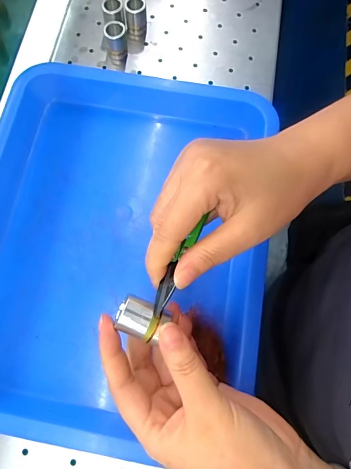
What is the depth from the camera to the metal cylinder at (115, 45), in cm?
37.5
